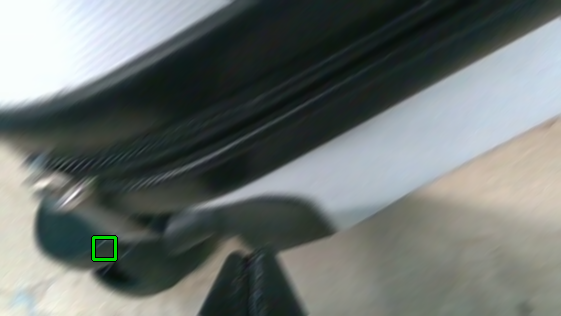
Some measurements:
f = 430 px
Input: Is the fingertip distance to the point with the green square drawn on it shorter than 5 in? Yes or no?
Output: yes
